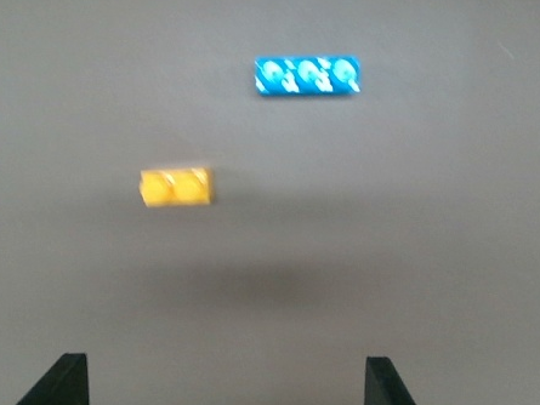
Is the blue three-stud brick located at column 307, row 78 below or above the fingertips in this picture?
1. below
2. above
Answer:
2
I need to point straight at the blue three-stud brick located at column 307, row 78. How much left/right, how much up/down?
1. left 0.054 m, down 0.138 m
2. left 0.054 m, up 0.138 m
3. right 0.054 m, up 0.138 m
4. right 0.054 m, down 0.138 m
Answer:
3
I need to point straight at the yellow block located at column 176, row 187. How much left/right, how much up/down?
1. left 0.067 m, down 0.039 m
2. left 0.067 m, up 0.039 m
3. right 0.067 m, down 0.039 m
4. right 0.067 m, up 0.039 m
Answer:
2
